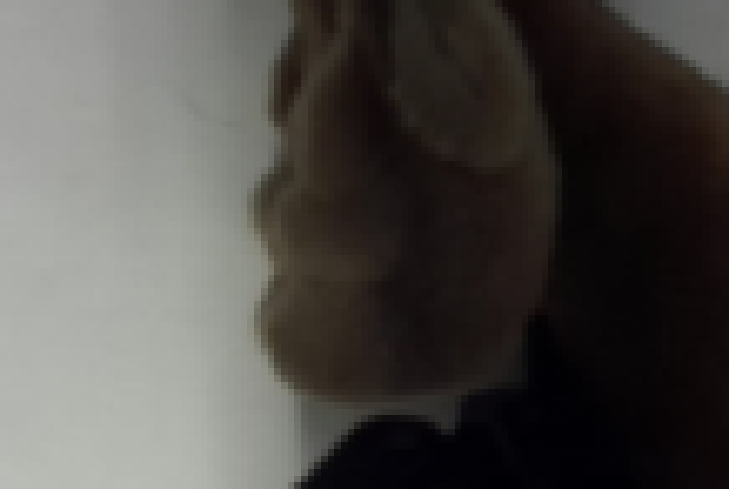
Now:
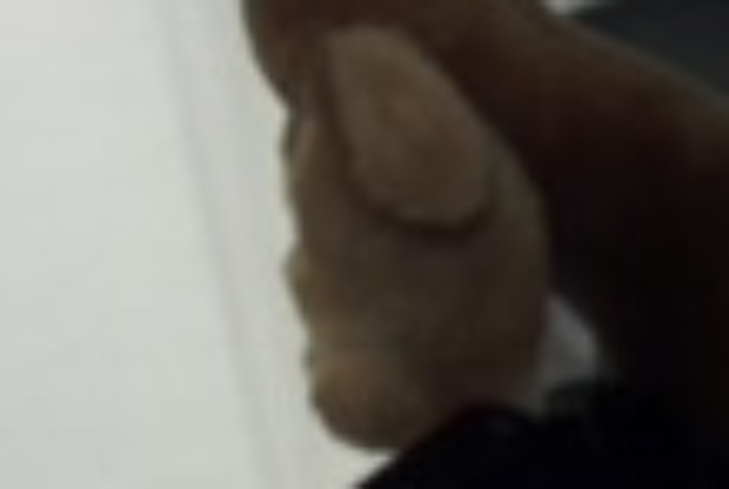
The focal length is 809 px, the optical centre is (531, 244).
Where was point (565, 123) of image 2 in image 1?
moved
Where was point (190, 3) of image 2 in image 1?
out of view
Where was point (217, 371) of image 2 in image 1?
out of view
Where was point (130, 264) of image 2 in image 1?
out of view
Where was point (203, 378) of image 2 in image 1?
out of view
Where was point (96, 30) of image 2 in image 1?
out of view
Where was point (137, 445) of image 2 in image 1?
out of view
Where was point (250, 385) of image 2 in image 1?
out of view
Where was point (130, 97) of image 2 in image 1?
out of view
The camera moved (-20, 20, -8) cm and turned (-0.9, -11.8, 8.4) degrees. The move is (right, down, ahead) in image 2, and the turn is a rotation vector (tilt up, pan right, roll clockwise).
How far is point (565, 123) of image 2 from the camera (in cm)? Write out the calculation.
In image 1: it moved, so can't triangulate
Estimated depth ~ 11.5 cm
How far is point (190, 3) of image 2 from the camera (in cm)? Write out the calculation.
In image 1: out of view, so can't triangulate
Estimated depth ~ 29.0 cm
